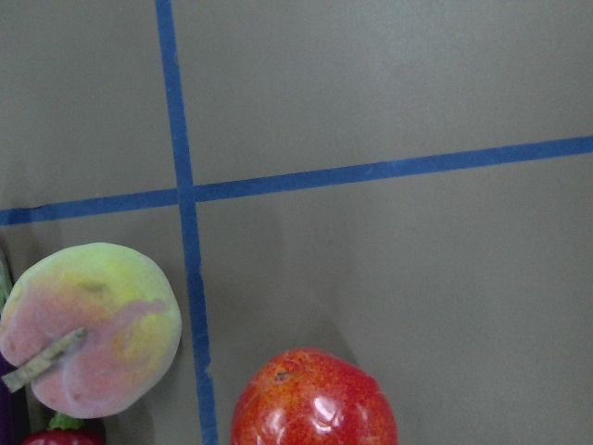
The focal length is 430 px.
lens-to-point (233, 318) distance (millimeters) ... 249
point (246, 15) distance from lens (millimeters) ... 259
depth of point (534, 193) (millimeters) ... 244
